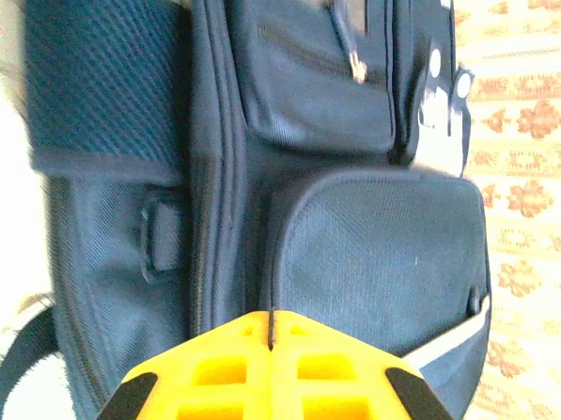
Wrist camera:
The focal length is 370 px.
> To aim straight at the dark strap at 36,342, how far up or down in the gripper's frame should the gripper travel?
6.1 centimeters down
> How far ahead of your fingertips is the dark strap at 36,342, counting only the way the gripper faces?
5.0 centimeters
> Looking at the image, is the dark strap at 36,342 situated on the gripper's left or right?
Left
